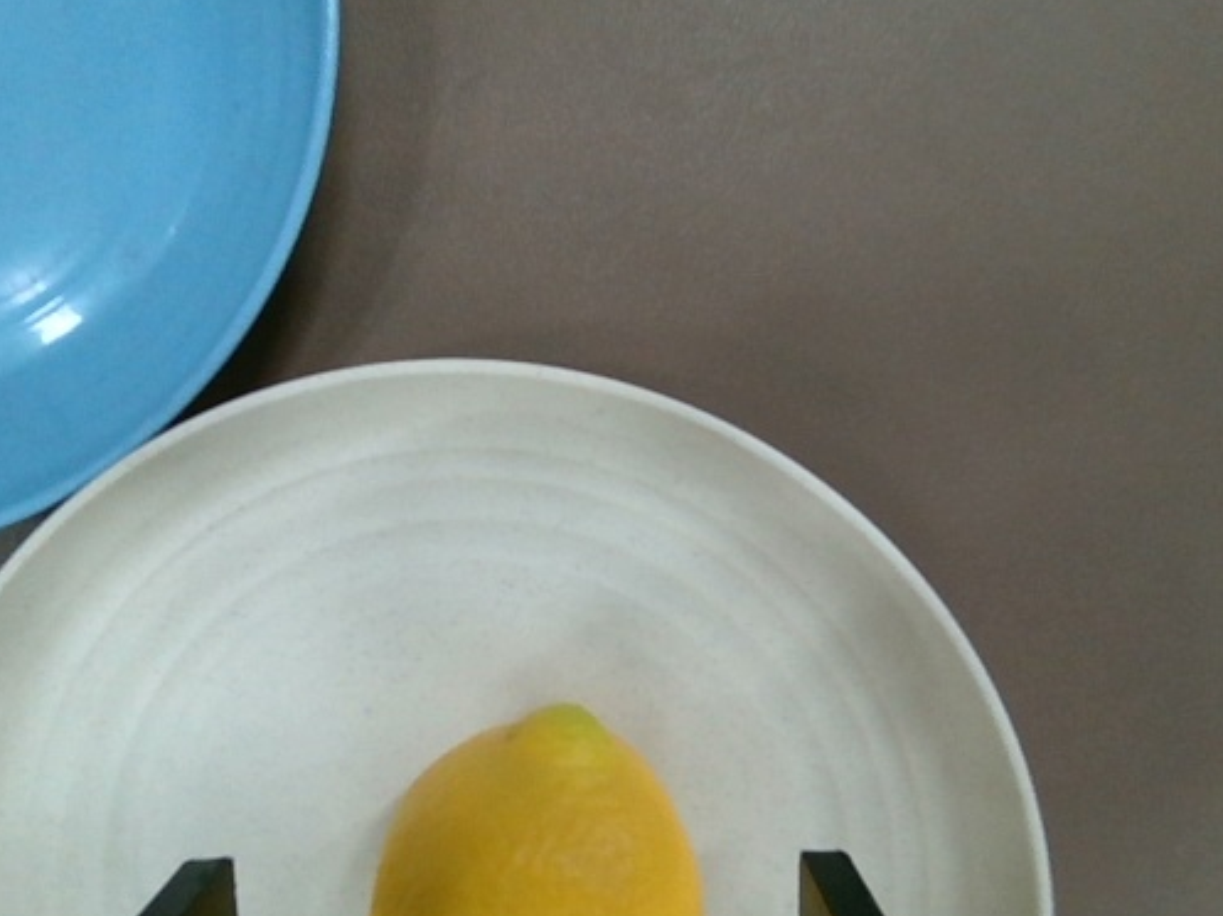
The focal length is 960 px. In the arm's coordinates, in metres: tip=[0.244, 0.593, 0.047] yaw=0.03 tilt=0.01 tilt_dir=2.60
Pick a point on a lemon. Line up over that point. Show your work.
Lemon: at (532, 912)
Where the gripper would land: (519, 870)
Offset right in the picture ≈ 0.003 m
Offset up in the picture ≈ 0.002 m
Picture right, in the arm's axes = (cos(yaw), sin(yaw)) = (cos(0.03), sin(0.03)) = (1.000, 0.030)
Picture up, in the arm's axes = (-sin(yaw), cos(yaw)) = (-0.030, 1.000)
Move = offset right · picture right + offset up · picture up = 0.003 · (1.000, 0.030) + 0.002 · (-0.030, 1.000) = (0.003, 0.002) m
New position = tip + move = (0.244, 0.593) + (0.003, 0.002) = (0.247, 0.595) m
Length of the move = √(0.003² + 0.002²) = 0.004 m
Already lined up (within 0.02 m)? 0.004 < 0.02, so yes
